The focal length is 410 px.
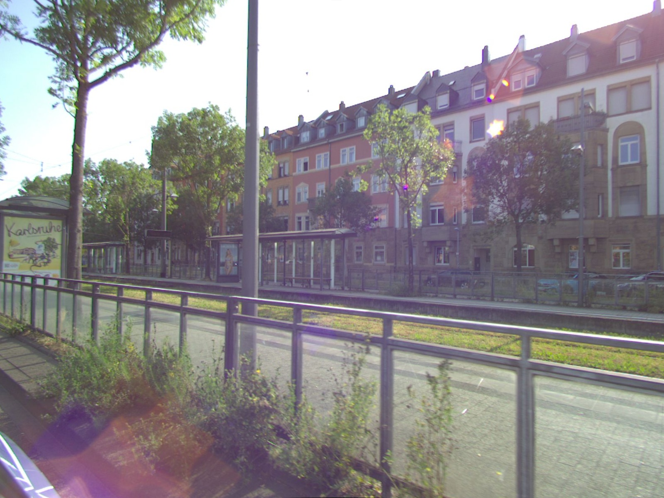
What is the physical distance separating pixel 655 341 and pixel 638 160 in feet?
83.3

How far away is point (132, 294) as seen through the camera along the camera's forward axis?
19.3m

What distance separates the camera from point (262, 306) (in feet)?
46.8

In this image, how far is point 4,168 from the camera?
1870 cm

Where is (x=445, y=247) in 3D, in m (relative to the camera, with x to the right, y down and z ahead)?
(10.25, -0.12, 37.30)

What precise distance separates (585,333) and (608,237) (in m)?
23.8

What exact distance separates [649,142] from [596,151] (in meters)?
3.02

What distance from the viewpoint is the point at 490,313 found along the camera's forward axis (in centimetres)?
1110

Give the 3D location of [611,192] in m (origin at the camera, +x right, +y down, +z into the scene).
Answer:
(19.54, -3.82, 28.56)

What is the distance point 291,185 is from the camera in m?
51.1

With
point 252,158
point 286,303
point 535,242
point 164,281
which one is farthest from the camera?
point 535,242

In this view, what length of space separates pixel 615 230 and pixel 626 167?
4.16m

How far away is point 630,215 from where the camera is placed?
28011 millimetres

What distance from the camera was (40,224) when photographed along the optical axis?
10.2 meters

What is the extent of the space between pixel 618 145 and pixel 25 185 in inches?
2313

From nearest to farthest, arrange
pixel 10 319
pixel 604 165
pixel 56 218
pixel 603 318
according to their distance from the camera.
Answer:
pixel 10 319
pixel 603 318
pixel 56 218
pixel 604 165

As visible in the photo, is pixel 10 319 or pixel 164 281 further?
pixel 164 281

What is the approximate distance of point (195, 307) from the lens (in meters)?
14.1

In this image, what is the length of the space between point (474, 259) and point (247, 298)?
78.4ft

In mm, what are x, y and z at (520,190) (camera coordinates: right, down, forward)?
(12322, -3716, 26815)

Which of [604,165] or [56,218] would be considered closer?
[56,218]

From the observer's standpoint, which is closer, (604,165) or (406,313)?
(406,313)

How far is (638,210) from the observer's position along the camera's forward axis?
1089 inches
